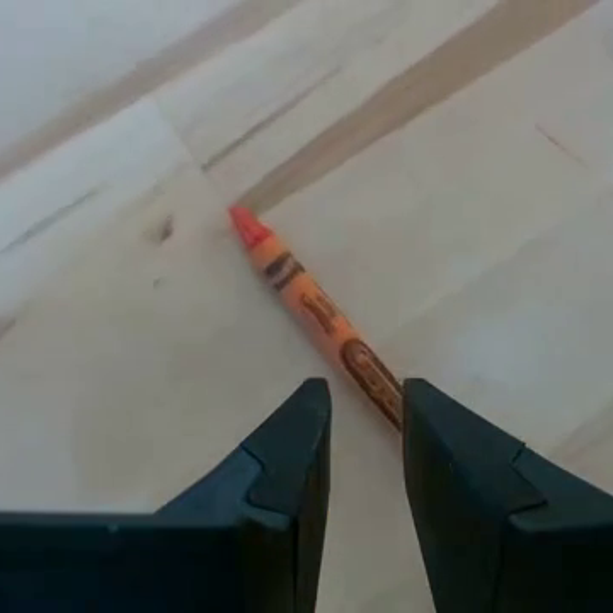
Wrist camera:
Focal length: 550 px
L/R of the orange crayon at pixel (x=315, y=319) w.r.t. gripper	left
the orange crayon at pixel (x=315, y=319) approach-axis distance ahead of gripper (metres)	0.031
